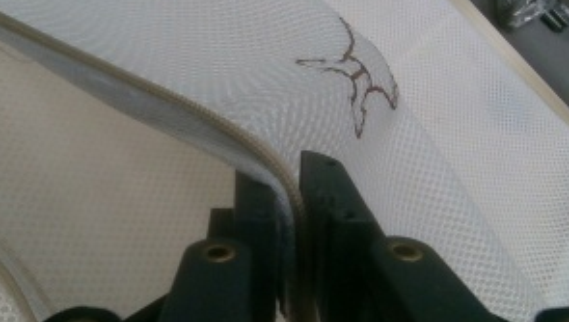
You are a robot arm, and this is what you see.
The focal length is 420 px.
Prompt: the depth at the spot at 467,99, in cm?
Response: around 33.6 cm

Prompt: Which would the camera see as farther away: the spot at 101,141 or the spot at 542,216?
Response: the spot at 542,216

Prompt: Which of the spot at 350,209 or the spot at 521,294 is the shorter distance from the camera?
Response: the spot at 350,209

Prompt: From where this photo was taken, how far away is the spot at 274,297, in cm?
Response: around 8.0 cm

Prompt: How far is it from the spot at 101,141 over to the spot at 521,294, in cm?
Response: around 25.7 cm

Prompt: Depth of the spot at 66,93 from the viewer, in cm?
Response: around 20.1 cm

